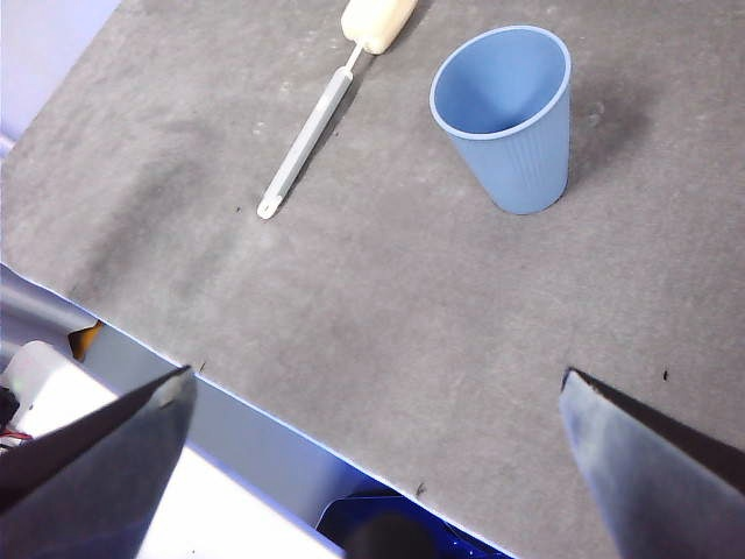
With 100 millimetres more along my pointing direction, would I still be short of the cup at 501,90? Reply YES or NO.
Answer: YES.
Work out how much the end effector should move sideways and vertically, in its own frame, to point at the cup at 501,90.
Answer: Right 8.2 centimetres, up 6.2 centimetres.
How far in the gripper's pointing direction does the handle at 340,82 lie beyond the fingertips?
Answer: Approximately 43.4 centimetres.
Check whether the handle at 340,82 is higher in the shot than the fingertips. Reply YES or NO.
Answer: YES.
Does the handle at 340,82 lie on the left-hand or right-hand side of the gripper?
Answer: Left.
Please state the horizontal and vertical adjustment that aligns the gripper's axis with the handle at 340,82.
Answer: Left 3.9 centimetres, up 6.5 centimetres.
